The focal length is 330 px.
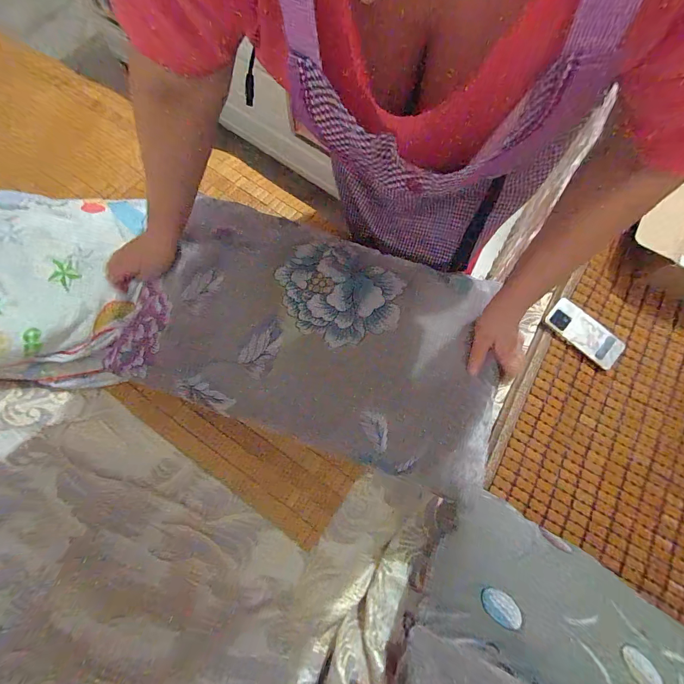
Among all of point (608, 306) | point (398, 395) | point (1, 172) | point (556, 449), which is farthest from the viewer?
point (1, 172)

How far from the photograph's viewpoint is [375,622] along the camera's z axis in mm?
504

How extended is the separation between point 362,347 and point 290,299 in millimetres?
124

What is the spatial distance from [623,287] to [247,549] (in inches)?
33.99

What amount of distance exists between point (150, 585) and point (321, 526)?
251 mm

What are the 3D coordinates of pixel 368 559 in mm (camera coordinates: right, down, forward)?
(44, 366, 553)

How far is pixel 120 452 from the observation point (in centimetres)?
55.2

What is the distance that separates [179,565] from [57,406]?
0.362 meters

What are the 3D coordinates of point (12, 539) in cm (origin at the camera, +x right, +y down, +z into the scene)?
(-40.4, 24.1, 40.3)

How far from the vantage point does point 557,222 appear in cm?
39.0

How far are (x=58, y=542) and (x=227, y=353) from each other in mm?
314

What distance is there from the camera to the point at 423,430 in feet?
1.476

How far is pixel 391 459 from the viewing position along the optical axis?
17.50 inches

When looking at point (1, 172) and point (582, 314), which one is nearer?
point (582, 314)

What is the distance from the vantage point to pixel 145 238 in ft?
1.642

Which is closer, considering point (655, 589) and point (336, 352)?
point (336, 352)

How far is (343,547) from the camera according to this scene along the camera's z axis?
0.550 metres

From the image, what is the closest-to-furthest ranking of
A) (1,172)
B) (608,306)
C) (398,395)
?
(398,395) → (608,306) → (1,172)

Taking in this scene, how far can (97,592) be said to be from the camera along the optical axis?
0.413 metres

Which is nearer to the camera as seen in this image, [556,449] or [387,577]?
[387,577]

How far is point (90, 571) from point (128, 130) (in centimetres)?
93.0

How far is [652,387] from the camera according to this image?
0.630 m

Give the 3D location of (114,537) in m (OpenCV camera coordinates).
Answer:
(-0.316, 0.272, 0.458)
